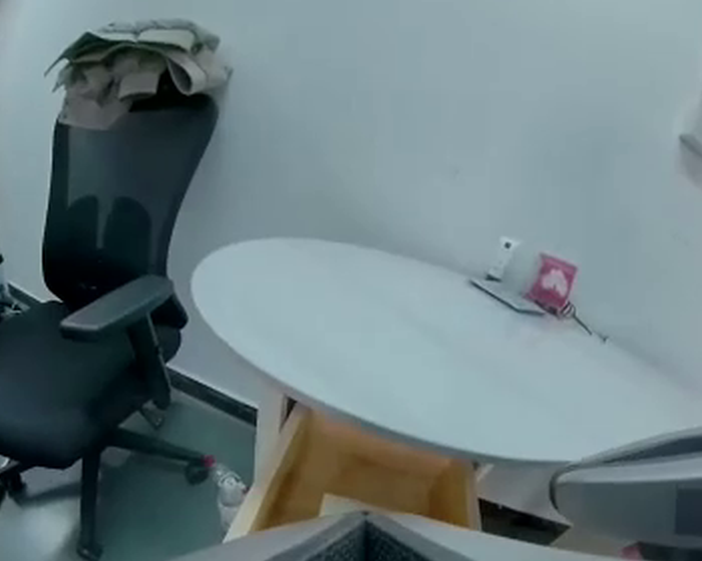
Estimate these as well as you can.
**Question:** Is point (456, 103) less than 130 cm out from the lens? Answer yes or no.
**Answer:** yes

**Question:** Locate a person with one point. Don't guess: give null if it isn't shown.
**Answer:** null

